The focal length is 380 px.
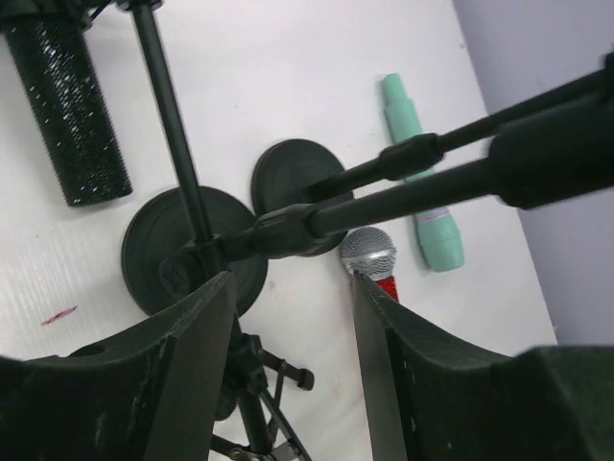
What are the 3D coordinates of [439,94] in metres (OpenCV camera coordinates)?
(0.183, -0.197, 0.524)

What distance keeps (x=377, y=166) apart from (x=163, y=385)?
22.5cm

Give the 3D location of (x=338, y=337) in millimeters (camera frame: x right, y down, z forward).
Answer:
(27, 97, 355)

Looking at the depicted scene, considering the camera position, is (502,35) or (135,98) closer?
(135,98)

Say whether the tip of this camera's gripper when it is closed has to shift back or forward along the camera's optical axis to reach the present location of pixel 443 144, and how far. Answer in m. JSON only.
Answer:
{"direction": "forward", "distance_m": 0.083}

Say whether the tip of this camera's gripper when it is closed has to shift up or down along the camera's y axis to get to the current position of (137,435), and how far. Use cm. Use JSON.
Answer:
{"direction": "down", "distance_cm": 1.7}

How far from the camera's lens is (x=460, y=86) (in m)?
0.56

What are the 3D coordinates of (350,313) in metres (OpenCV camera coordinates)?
(0.040, 0.077, 0.368)

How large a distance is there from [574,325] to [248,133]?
644mm

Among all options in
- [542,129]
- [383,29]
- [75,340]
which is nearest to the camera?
[542,129]

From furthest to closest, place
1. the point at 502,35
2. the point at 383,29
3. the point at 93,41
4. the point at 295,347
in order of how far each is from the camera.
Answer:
the point at 502,35, the point at 383,29, the point at 295,347, the point at 93,41

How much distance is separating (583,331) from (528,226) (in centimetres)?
20.1

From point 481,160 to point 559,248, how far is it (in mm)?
628

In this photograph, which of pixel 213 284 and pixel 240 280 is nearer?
pixel 213 284

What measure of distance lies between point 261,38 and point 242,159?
12.6cm

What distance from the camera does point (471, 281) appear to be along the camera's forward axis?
0.50 m

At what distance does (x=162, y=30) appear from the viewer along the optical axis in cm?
29.8

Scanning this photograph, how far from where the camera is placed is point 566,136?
0.287ft

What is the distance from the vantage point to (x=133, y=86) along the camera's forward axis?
0.28 metres

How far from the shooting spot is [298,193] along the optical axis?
13.07 inches

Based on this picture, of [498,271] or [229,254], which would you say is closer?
[229,254]

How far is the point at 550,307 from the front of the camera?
0.66m

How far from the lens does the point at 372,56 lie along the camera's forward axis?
448mm

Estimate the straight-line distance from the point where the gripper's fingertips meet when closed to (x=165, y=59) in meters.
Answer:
0.12

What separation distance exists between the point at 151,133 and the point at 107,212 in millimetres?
69

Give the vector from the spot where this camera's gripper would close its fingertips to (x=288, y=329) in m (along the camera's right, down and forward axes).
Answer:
(-0.012, 0.063, 0.176)

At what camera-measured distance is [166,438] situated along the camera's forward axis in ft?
0.25
